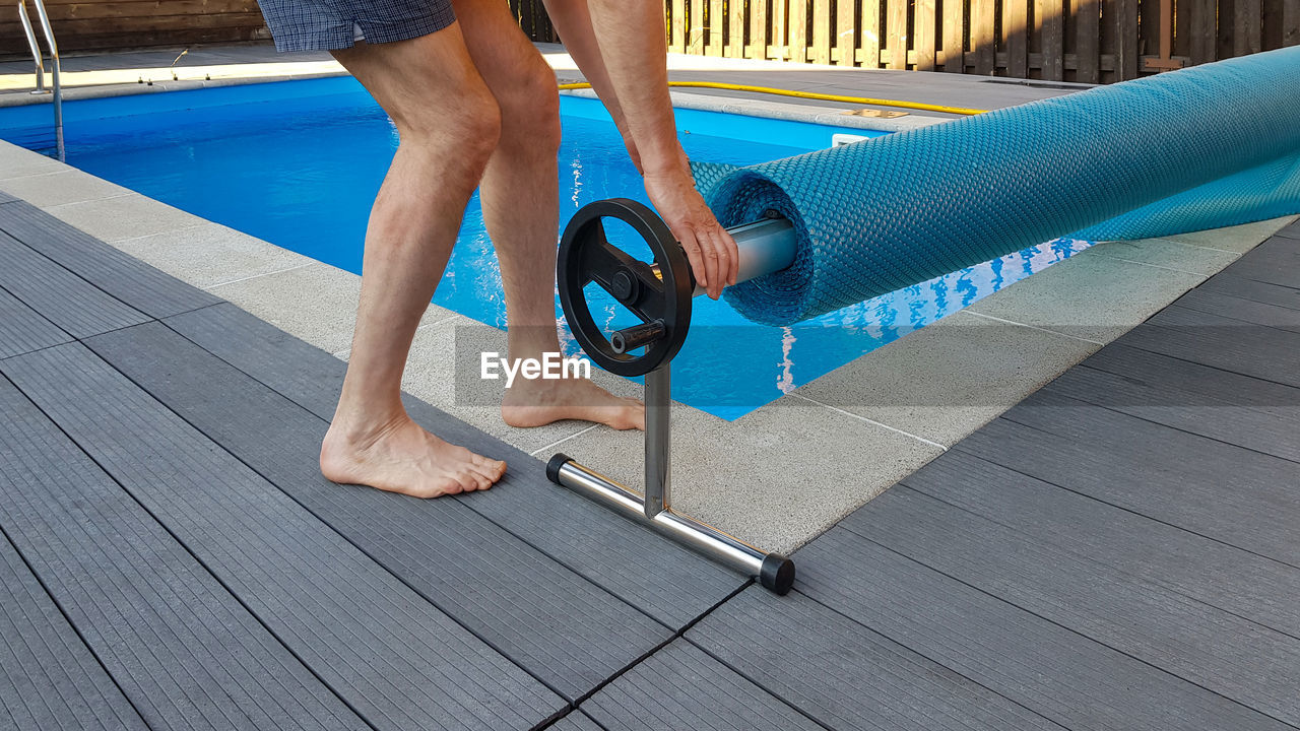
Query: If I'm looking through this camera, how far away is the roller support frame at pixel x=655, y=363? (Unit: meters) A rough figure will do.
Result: approximately 1.71 meters
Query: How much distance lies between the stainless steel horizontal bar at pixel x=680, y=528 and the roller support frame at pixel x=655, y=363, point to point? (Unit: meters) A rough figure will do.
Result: approximately 0.26 meters
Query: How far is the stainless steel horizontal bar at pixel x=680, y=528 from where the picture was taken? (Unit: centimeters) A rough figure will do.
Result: approximately 186 centimeters
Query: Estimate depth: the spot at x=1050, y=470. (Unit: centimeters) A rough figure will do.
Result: approximately 203 centimeters
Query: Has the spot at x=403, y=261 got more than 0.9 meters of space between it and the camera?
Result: yes
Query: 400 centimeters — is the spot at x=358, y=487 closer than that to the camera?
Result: yes
